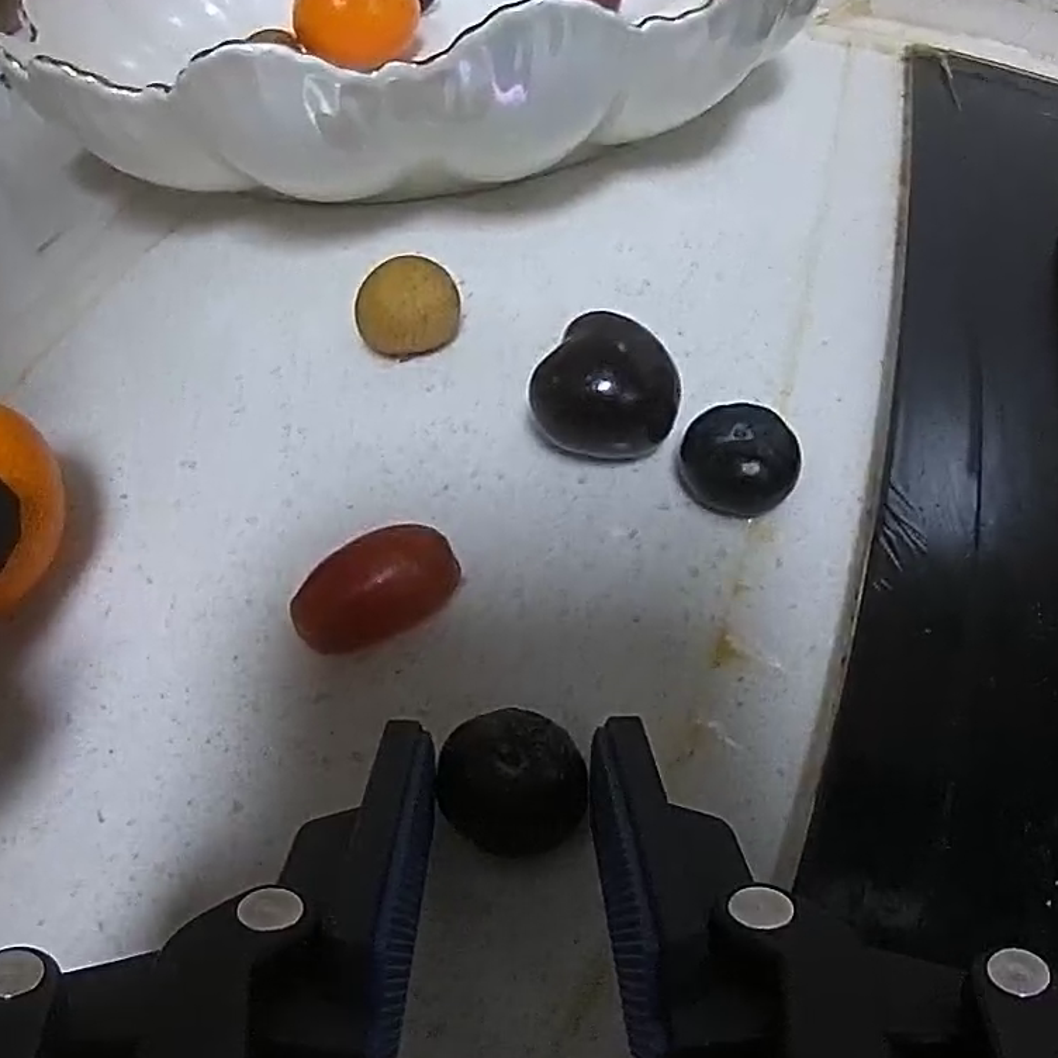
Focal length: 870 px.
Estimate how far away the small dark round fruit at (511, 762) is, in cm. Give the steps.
Real span: about 2.2 cm
Opposite edges: (511, 708), (511, 856)
Span in pixels = 856 - 708 = 148 px
Distance = focal length * real span / span in pixels = 870 * 2.2 / 148 = 12.9 cm
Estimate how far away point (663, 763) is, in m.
0.130
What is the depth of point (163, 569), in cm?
16.2
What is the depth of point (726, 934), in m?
0.071
